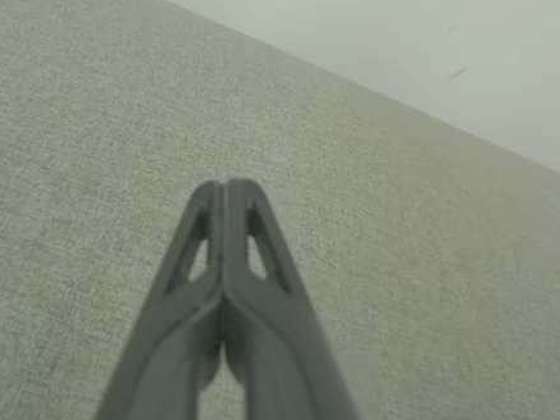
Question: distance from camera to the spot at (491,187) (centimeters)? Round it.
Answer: 42

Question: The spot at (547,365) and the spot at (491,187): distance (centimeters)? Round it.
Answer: 15

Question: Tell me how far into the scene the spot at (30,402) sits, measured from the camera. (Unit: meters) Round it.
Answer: 0.17

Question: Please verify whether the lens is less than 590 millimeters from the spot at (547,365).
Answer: Yes

